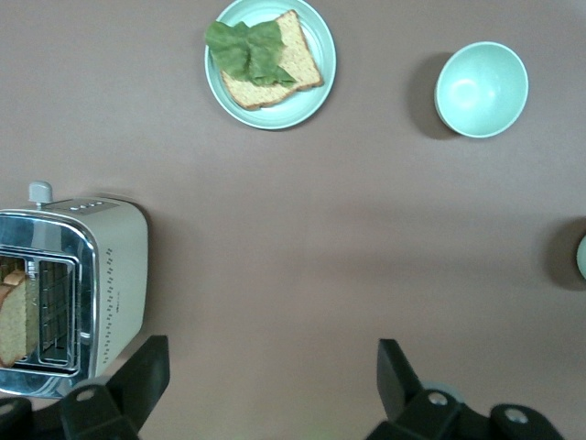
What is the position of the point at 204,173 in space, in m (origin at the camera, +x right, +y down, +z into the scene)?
(-0.152, -0.084, 0.592)

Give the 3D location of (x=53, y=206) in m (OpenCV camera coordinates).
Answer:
(-0.323, -0.023, 0.469)

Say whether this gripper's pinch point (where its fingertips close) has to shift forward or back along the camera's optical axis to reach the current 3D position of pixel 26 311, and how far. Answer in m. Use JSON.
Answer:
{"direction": "forward", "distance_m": 0.271}

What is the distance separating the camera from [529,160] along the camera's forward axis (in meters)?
0.591

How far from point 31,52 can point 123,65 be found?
0.467 ft

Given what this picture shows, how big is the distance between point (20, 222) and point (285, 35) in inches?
17.19

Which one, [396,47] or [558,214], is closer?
[396,47]

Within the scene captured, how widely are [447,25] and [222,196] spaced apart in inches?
17.76

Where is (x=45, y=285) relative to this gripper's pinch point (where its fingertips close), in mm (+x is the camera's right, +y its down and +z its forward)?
(-313, 17, 289)

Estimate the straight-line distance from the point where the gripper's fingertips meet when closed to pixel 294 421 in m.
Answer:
0.598

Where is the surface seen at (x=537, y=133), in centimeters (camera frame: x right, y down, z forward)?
(40.2, -15.0, 58.3)

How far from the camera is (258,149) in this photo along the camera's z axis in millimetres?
586

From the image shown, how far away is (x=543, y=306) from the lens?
63.6 centimetres

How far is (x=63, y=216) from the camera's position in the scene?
0.431m

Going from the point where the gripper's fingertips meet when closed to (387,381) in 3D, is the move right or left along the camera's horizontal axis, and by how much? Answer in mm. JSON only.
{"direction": "right", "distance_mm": 45}

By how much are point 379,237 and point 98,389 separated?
0.544 m

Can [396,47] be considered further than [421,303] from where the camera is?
No

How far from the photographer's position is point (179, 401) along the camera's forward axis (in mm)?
666

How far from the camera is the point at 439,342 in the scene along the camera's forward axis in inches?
25.43

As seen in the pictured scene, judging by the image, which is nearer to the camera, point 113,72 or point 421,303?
point 113,72

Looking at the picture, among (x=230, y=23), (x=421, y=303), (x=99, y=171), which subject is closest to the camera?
(x=230, y=23)

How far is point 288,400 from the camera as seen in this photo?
2.184 ft

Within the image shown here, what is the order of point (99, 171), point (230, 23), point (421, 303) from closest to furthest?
point (230, 23) < point (99, 171) < point (421, 303)

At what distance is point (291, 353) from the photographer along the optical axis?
2.129ft

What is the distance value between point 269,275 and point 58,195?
15.09 inches

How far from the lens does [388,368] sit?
5.12 inches

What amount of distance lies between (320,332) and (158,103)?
0.478 m
